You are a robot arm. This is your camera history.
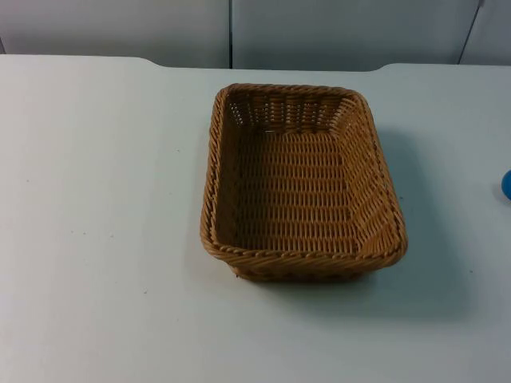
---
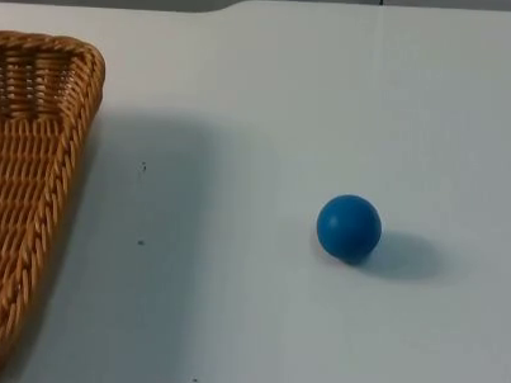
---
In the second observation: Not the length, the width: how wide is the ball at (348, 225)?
Roughly 4.2 cm.
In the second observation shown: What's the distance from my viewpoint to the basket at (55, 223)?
I'd say 44.8 cm.
